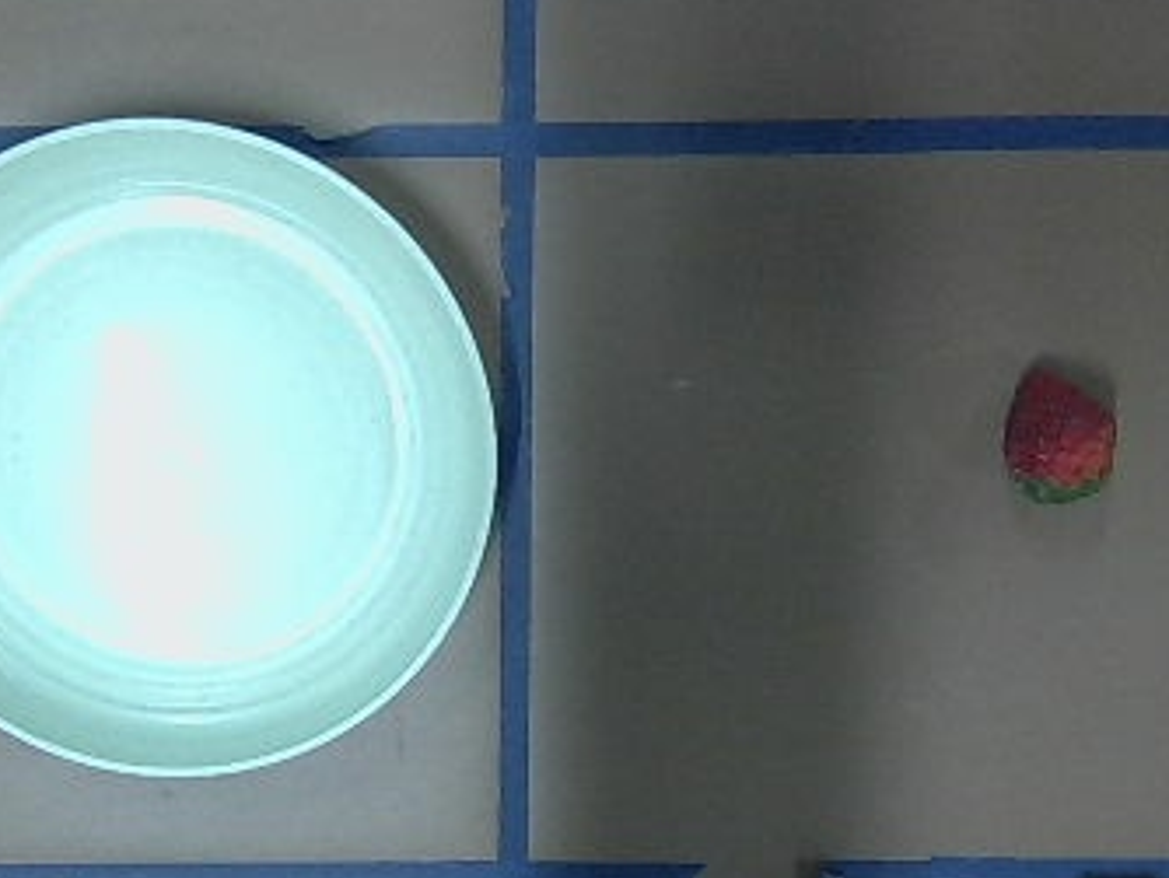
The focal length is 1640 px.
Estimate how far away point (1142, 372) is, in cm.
49.6
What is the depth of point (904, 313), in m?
0.492
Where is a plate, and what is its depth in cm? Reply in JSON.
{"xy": [166, 428], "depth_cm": 49.6}
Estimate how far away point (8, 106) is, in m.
0.479
